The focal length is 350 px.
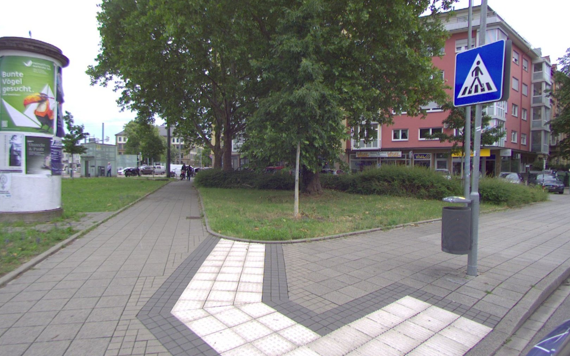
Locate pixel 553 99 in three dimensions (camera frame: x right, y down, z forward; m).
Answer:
(33.74, -9.57, 45.74)

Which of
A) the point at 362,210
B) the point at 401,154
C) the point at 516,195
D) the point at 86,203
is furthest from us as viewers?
the point at 401,154

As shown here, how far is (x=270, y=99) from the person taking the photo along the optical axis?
379 inches

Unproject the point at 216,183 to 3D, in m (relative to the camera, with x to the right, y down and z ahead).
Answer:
(-4.59, 0.36, 23.14)

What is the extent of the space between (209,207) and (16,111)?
18.1ft

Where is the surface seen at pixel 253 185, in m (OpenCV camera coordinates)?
(-2.00, 0.48, 21.84)

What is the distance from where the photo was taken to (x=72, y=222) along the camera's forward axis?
7879 millimetres

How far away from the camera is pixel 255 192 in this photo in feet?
62.5

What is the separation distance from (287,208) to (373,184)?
321 inches

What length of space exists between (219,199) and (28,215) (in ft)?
25.0

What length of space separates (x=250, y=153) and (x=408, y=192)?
8858 millimetres

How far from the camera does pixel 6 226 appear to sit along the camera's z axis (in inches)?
256

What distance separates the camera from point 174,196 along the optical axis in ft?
54.7

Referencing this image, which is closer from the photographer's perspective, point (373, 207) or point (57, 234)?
point (57, 234)

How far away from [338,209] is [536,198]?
13830 mm

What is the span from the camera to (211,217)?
30.9 ft

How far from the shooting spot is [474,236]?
309 inches

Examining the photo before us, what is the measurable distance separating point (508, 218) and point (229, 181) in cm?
1564

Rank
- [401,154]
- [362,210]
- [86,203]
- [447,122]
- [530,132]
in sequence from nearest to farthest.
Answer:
[362,210]
[86,203]
[447,122]
[401,154]
[530,132]

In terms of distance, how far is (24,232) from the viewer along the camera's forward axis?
651cm

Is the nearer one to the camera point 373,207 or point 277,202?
point 373,207

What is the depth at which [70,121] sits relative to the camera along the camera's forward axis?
96.0 feet

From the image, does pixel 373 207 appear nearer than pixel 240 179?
Yes
